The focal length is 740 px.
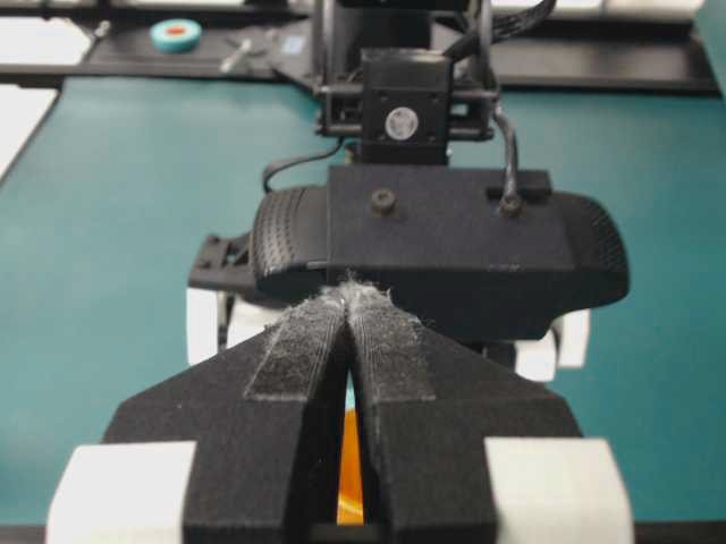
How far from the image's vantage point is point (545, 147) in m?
0.675

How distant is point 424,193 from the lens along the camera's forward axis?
7.06 inches

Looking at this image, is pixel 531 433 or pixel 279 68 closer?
pixel 531 433

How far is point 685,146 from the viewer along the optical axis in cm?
67.7

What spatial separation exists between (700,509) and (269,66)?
1.851 ft

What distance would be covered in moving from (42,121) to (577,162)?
48.4 cm

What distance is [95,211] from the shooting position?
0.567 meters

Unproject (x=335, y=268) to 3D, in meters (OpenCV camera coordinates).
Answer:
(-0.005, -0.003, 0.166)

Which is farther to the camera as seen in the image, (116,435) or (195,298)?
(195,298)

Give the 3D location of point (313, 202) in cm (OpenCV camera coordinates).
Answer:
(-1.1, -2.0, 18.4)

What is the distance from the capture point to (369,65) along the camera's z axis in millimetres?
233

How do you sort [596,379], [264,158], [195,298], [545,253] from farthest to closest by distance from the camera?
[264,158] → [596,379] → [195,298] → [545,253]

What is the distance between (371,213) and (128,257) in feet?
1.275

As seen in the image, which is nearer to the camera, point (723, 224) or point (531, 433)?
point (531, 433)

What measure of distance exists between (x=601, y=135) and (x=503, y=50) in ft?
0.615

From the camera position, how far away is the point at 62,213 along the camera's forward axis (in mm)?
561

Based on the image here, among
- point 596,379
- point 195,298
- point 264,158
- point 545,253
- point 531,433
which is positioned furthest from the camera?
point 264,158

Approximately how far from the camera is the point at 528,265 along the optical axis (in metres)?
0.163

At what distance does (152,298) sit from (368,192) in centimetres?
34.4

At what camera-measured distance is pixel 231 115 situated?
69.8 cm

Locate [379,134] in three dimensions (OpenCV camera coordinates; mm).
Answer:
(7, -48, 241)

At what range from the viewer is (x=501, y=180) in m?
0.179

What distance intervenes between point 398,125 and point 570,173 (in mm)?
439
